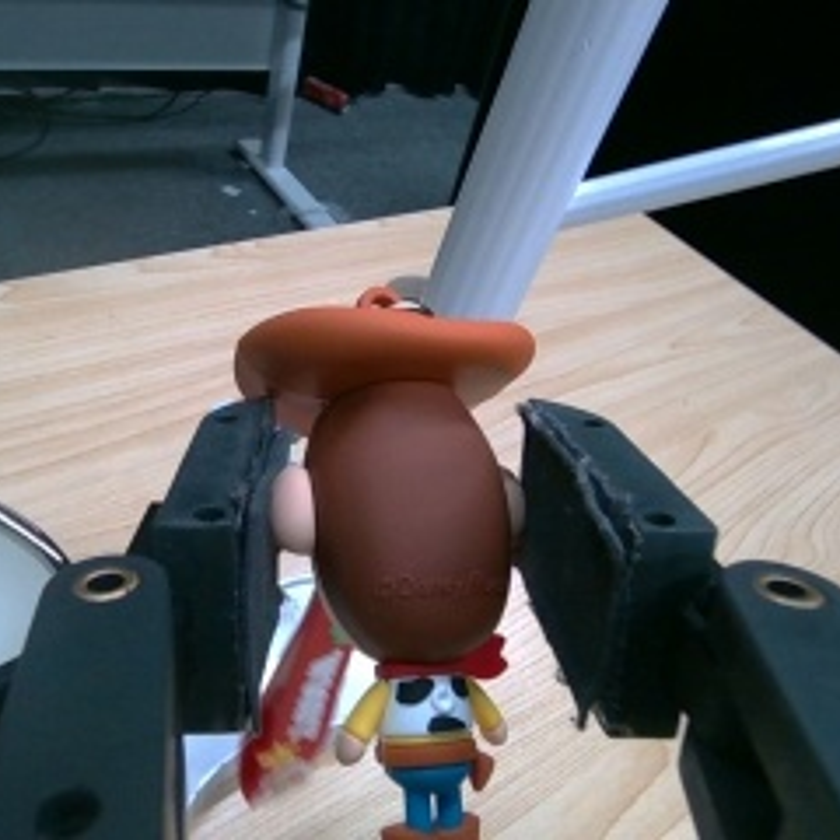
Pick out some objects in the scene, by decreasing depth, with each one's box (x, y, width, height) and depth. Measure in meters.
1. white metal pole: [259, 0, 49, 168], 1.773 m
2. white metal pole: [427, 0, 238, 318], 0.118 m
3. black plastic part: [518, 399, 200, 339], 0.091 m
4. black plastic part: [130, 399, 164, 333], 0.089 m

